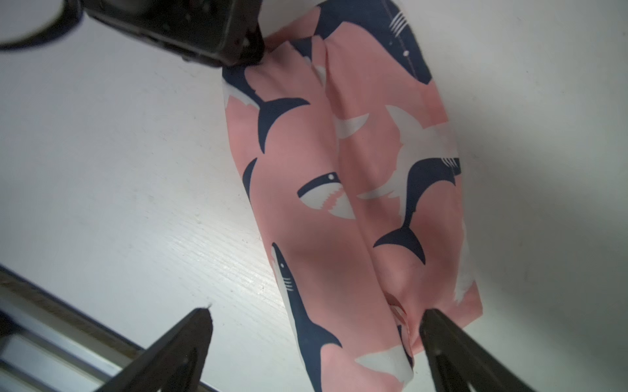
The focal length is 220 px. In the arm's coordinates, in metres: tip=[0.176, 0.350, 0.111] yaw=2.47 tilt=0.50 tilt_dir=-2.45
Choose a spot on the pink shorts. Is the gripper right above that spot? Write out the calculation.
Pink shorts: at (340, 190)
Going straight down, the gripper lands at: (306, 277)
Offset right in the image: about 0.022 m
Offset up in the image: about 0.053 m
Image right, in the arm's axes = (cos(yaw), sin(yaw)) = (cos(2.47), sin(2.47)) = (-0.783, 0.622)
Image up, in the arm's axes = (-sin(yaw), cos(yaw)) = (-0.622, -0.783)
Move = offset right * image right + offset up * image up = 0.022 * (-0.783, 0.622) + 0.053 * (-0.622, -0.783) = (-0.050, -0.028) m
Goal = tip + move = (0.176, 0.350) + (-0.050, -0.028) = (0.126, 0.322) m
Length of the move = sqrt((-0.050)^2 + (-0.028)^2) = 0.057 m
Lined up (within 0.02 m)? 0.057 >= 0.02, so no
